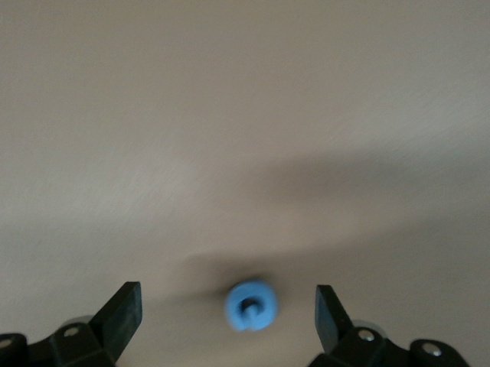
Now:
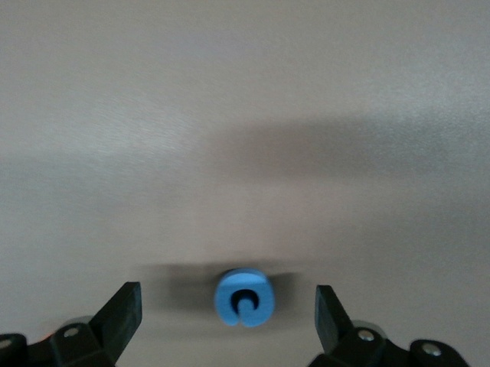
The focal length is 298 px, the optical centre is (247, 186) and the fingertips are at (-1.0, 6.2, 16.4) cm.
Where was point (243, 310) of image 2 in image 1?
[250, 315]
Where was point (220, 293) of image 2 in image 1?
[229, 301]
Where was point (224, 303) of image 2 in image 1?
[233, 310]
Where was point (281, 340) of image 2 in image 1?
[286, 341]
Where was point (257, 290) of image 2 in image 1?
[263, 297]
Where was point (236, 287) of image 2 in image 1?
[245, 295]
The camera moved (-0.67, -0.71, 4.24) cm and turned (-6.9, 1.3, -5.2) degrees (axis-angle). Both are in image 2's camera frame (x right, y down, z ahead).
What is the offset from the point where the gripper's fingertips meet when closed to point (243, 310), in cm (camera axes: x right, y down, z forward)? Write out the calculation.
Match in image 1: (250, 315)
Lens distortion: small
Corrected for the turn = (250, 315) rotated by (6.9, -1.3, 5.2) degrees = (234, 274)
Parallax in y = 274 - 310 = -36 px
Pixels from centre = 274 - 186 = 88 px
Depth = (focal length * move down - pixels from centre * move ahead) / parallax = (298 * (-0.71) - 88 * 4.24) / (-36) = (-211.58 - 373.12) / (-36) = -584.7 / (-36) = 16.2 cm
Right of the camera = (x - centre x) * depth / focal length = (243 - 247) * 16.2 / 298 = -0.2 cm
Down from the camera = (y - centre y) * depth / focal length = (310 - 186) * 16.2 / 298 = 6.7 cm
From the fingertips = (right, down, depth) - fingertips = (-0.2, 6.7, 16.2) - (-1.0, 6.2, 16.4) = (0.8, 0.5, -0.2) cm
Between the fingers? yes
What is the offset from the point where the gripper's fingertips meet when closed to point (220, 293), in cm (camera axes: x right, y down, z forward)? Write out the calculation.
Match in image 1: (229, 301)
Lens distortion: small
Corrected for the turn = (229, 301) rotated by (6.9, -1.3, 5.2) degrees = (215, 259)
Parallax in y = 259 - 293 = -34 px
Pixels from centre = 259 - 186 = 73 px
Depth = (focal length * move down - pixels from centre * move ahead) / parallax = (298 * (-0.71) - 73 * 4.24) / (-34) = (-211.58 - 309.52) / (-34) = -521.1 / (-34) = 15.3 cm
Right of the camera = (x - centre x) * depth / focal length = (220 - 247) * 15.3 / 298 = -1.4 cm
Down from the camera = (y - centre y) * depth / focal length = (293 - 186) * 15.3 / 298 = 5.5 cm
From the fingertips = (right, down, depth) - fingertips = (-1.4, 5.5, 15.3) - (-1.0, 6.2, 16.4) = (-0.4, -0.7, -1.1) cm
Between the fingers? yes
